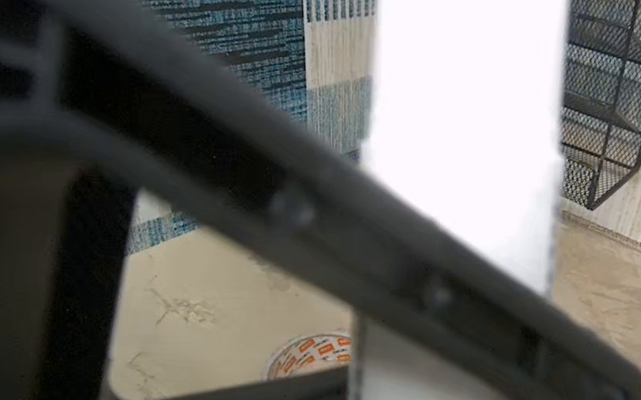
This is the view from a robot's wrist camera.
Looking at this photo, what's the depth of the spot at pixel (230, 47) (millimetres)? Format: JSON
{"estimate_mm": 670}
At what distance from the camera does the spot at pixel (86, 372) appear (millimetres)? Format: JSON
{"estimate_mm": 73}
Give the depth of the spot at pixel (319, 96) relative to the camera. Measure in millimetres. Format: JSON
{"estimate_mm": 778}
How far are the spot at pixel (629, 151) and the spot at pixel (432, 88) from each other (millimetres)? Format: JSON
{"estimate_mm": 607}
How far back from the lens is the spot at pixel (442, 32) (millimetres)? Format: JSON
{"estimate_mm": 53}
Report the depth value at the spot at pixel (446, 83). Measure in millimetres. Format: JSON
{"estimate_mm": 53}
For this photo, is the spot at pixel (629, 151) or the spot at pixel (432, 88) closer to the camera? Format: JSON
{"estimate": "spot at pixel (432, 88)"}
